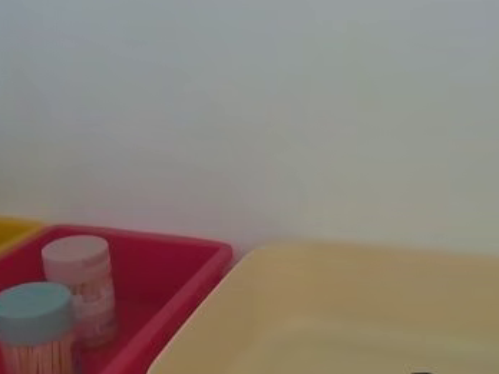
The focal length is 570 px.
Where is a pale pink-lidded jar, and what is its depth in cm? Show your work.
Location: (75, 261)
Opposite edges: (73, 237), (87, 344)
Size in the image = sqrt((87 - 73)^2 + (344 - 237)^2) = 108 px
True size ≈ 8.3 cm
Distance from the camera = focal length * true size / size in the image = 570 * 8.3 / 108 = 43.8 cm
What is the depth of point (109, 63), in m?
0.448
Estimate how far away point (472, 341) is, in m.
0.442
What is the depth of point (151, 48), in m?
0.433
